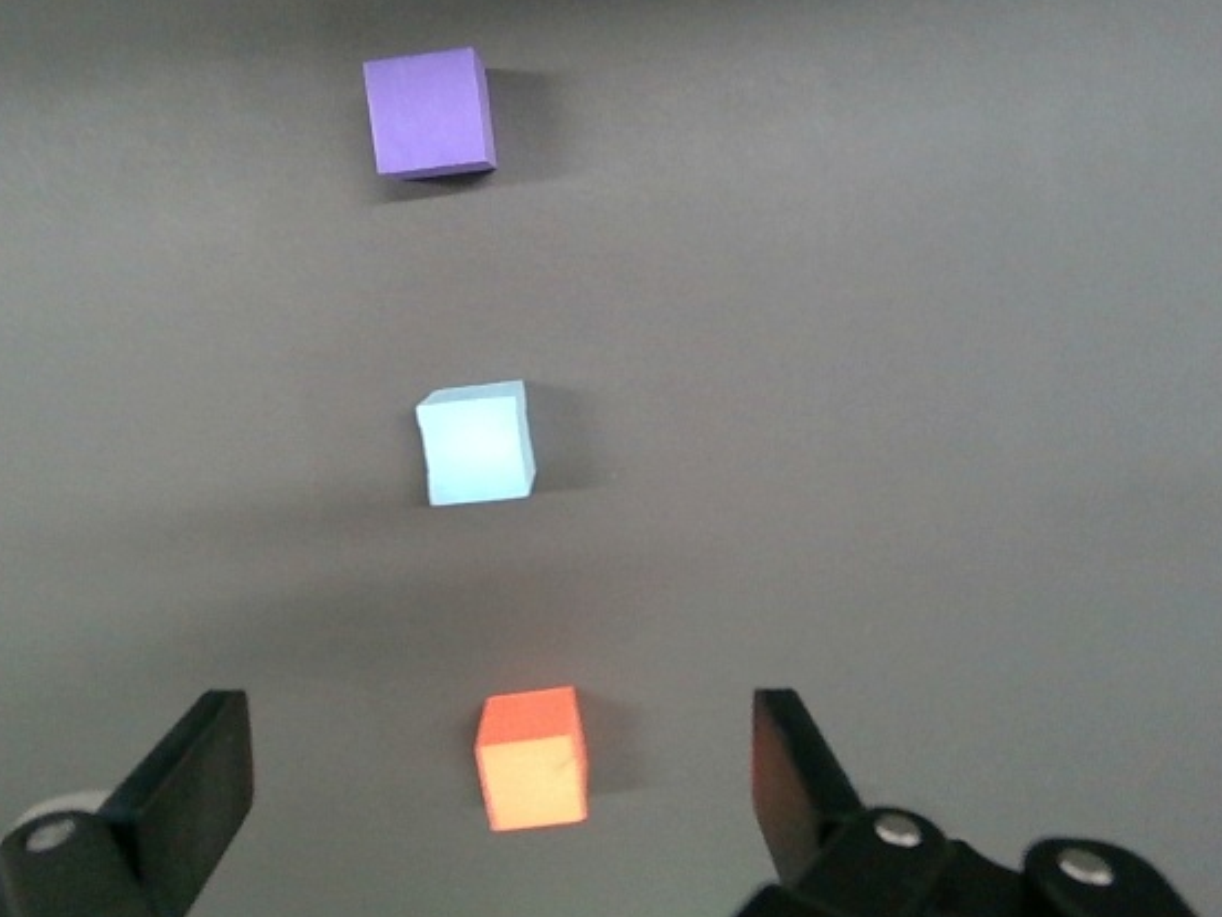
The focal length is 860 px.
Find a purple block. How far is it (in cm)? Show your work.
Position in the image: (430, 114)
Endpoints: (422, 53), (437, 176)
Size in the image = √((437 − 422)² + (176 − 53)²) = 124 px
True size ≈ 6.5 cm
Depth = focal length × true size / size in the image = 860 × 6.5 / 124 = 45.1 cm
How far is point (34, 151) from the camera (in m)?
0.543
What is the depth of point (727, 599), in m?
0.581
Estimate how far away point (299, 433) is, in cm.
57.2
